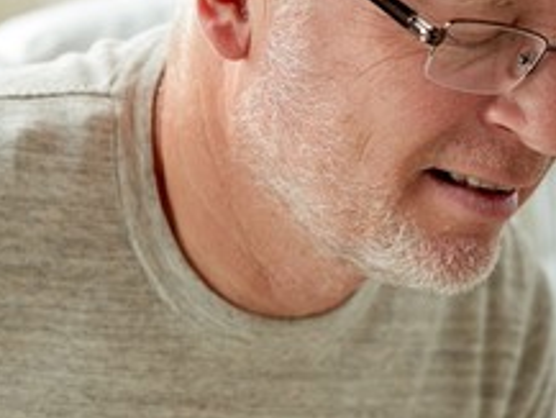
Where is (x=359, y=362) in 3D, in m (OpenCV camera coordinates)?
(0.05, 0.10, 1.27)

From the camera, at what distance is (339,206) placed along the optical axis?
3.65 feet

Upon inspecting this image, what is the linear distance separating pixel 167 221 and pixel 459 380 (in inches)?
10.0

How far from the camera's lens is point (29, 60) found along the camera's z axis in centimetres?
165

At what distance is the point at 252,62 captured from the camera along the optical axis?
1.11 metres

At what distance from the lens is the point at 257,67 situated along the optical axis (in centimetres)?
111

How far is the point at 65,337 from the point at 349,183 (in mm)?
200

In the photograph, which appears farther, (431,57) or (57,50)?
(57,50)

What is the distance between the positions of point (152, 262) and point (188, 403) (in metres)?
0.10

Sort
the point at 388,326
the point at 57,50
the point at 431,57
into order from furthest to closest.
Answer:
1. the point at 57,50
2. the point at 388,326
3. the point at 431,57

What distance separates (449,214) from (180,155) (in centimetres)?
17

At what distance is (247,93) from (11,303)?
19 cm

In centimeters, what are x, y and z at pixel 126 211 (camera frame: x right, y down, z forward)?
(-9, 0, 117)

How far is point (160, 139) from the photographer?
46.9 inches

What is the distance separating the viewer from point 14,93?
3.90ft

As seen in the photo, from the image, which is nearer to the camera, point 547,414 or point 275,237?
point 275,237

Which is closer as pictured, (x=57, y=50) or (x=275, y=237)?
(x=275, y=237)

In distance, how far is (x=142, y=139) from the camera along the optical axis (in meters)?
1.18

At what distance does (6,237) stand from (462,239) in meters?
0.26

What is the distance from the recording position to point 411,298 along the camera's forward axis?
1.28 m

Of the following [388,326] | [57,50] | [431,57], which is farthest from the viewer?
[57,50]

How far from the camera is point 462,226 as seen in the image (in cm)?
111

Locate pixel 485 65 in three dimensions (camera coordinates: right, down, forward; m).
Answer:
(0.11, -0.08, 1.07)
